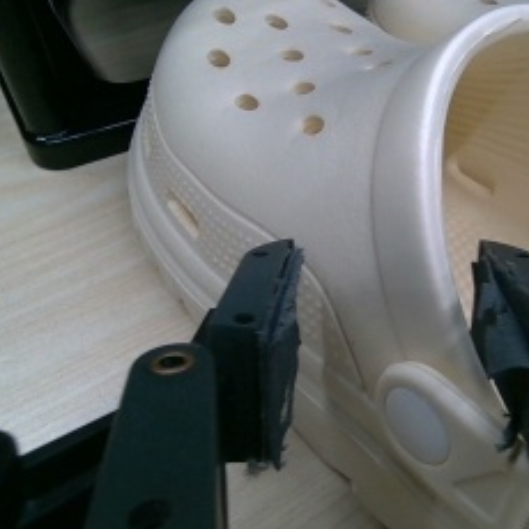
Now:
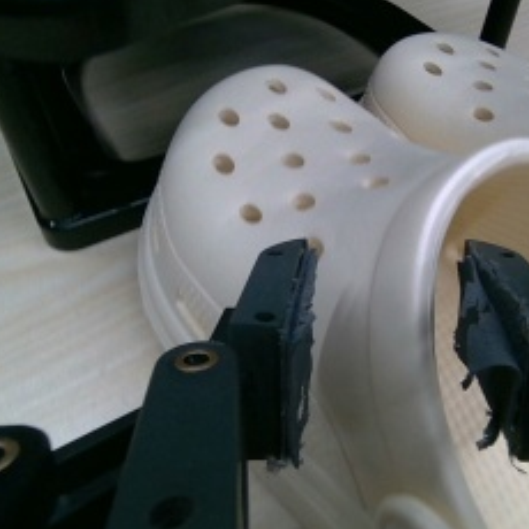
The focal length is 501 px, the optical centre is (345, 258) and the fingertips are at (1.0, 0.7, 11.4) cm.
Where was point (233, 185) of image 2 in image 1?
[229, 77]
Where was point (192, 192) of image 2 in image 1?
[185, 84]
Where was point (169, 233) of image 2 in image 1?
[160, 128]
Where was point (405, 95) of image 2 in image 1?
[404, 6]
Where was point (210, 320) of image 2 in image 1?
[204, 215]
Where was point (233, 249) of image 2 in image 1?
[229, 135]
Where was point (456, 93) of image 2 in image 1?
[460, 6]
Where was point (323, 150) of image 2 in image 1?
[322, 47]
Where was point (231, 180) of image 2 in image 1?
[227, 73]
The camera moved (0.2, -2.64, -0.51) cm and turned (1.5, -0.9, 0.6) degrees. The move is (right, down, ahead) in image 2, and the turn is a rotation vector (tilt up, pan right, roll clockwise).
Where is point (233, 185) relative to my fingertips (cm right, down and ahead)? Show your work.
Match in image 1: (229, 77)
Lens distortion: small
With the camera's turn undone = (229, 77) rotated by (-1.5, 0.9, -0.6) degrees = (236, 93)
Parallax in y = 93 − 185 = -92 px
Pixels from centre = 93 − 258 = -165 px
Depth = (focal length × move down − pixels from centre × move ahead) / parallax = (501 × (-2.64) − (-165) × (-0.51)) / (-92) = (-1322.64 − 84.15) / (-92) = -1406.79 / (-92) = 15.3 cm
Right of the camera = (x − centre x) × depth / focal length = (233 − 345) × 15.3 / 501 = -3.4 cm
Down from the camera = (y − centre y) × depth / focal length = (185 − 258) × 15.3 / 501 = -2.2 cm
From the fingertips = (right, down, depth) − fingertips = (-3.4, -2.2, 15.3) − (1.0, 0.7, 11.4) = (-4.4, -2.9, 3.9) cm
If I closed now, would that point be between the fingertips? no
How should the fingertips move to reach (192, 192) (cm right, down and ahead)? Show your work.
Match in image 1: (185, 84)
Lens distortion: small
With the camera's turn undone = (185, 84) rotated by (-1.5, 0.9, -0.6) degrees = (193, 101)
Parallax in y = 101 − 192 = -91 px
Pixels from centre = 101 − 258 = -157 px
Depth = (focal length × move down − pixels from centre × move ahead) / parallax = (501 × (-2.64) − (-157) × (-0.51)) / (-91) = (-1322.64 − 80.07) / (-91) = -1402.71 / (-91) = 15.4 cm
Right of the camera = (x − centre x) × depth / focal length = (192 − 345) × 15.4 / 501 = -4.7 cm
Down from the camera = (y − centre y) × depth / focal length = (192 − 258) × 15.4 / 501 = -2.0 cm
From the fingertips = (right, down, depth) − fingertips = (-4.7, -2.0, 15.4) − (1.0, 0.7, 11.4) = (-5.7, -2.7, 4.0) cm
If I closed now, would that point be between the fingertips? no
